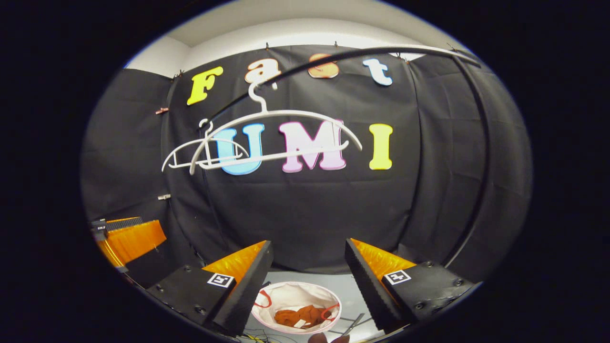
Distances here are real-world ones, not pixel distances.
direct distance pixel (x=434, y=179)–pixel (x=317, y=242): 91.1 centimetres
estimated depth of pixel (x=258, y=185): 79.5 centimetres
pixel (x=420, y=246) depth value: 79.9 centimetres
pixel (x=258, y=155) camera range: 78.0 centimetres
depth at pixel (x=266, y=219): 83.3 centimetres
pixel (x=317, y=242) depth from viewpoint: 88.4 centimetres
